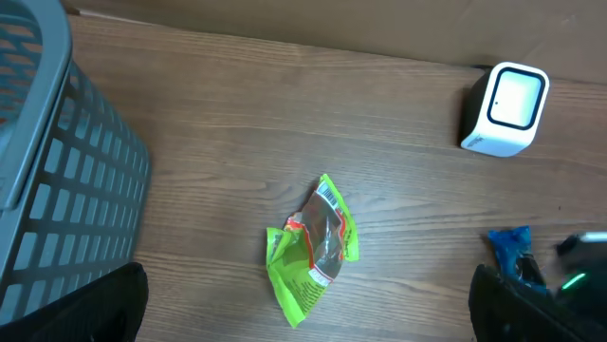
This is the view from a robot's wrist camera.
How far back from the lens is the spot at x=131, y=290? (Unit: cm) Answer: Approx. 8.7 cm.
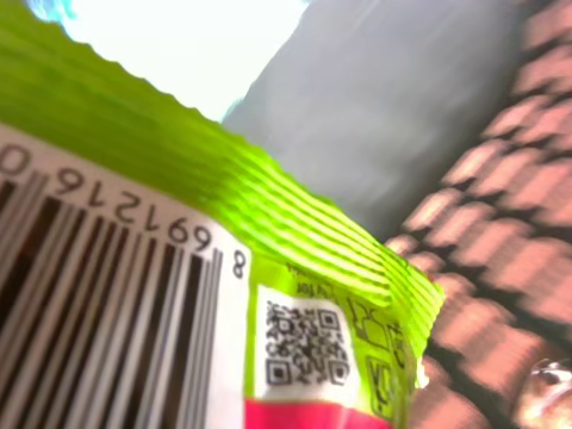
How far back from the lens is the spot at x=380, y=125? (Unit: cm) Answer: Approx. 23.2 cm.
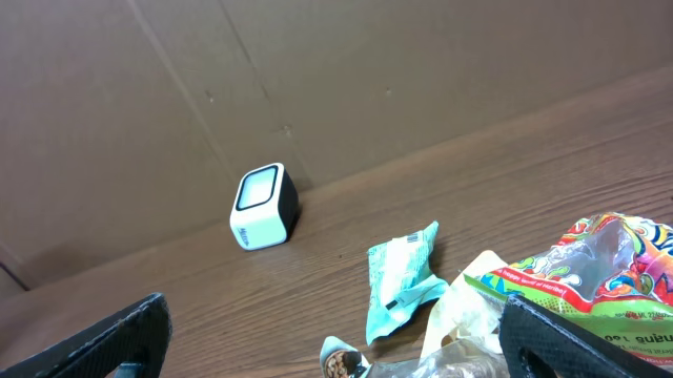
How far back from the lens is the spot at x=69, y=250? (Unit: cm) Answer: Approx. 81.5 cm.
